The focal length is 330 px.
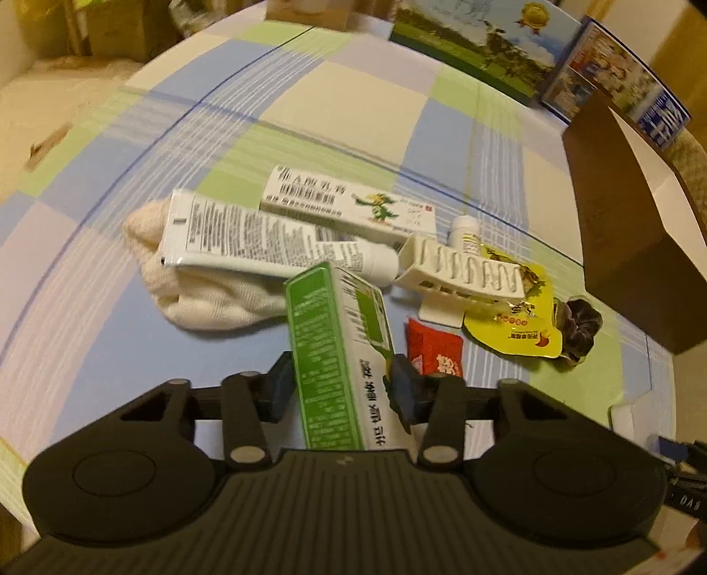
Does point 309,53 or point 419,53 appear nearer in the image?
point 309,53

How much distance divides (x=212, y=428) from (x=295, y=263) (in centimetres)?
10.2

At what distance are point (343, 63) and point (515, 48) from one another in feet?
0.96

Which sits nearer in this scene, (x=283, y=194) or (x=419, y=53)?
(x=283, y=194)

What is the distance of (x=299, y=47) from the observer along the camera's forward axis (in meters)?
0.38

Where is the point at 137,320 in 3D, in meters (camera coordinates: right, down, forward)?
(-0.129, 0.025, 0.175)

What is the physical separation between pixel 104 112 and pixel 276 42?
255mm

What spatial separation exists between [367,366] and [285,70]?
1.191 feet

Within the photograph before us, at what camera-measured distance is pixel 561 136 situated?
44.8cm

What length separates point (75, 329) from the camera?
0.16m

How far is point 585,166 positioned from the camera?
34.8 centimetres

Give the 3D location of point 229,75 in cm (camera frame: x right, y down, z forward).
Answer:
(-13.5, -23.8, 31.3)

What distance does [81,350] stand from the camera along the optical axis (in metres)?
0.15

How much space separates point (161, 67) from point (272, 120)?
0.650 feet

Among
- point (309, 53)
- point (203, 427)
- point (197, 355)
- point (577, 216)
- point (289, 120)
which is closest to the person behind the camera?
point (203, 427)

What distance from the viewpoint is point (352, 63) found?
1.244 ft

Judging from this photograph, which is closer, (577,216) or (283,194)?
(283,194)

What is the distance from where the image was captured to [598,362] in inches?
9.57

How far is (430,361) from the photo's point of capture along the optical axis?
182 mm

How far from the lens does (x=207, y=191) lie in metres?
0.23

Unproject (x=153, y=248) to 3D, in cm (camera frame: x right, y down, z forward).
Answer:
(-11.2, -1.9, 17.0)

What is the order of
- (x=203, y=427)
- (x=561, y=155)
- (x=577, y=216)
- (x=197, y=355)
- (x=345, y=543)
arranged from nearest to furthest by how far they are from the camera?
(x=345, y=543) → (x=203, y=427) → (x=197, y=355) → (x=577, y=216) → (x=561, y=155)

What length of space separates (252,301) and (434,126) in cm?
29.8
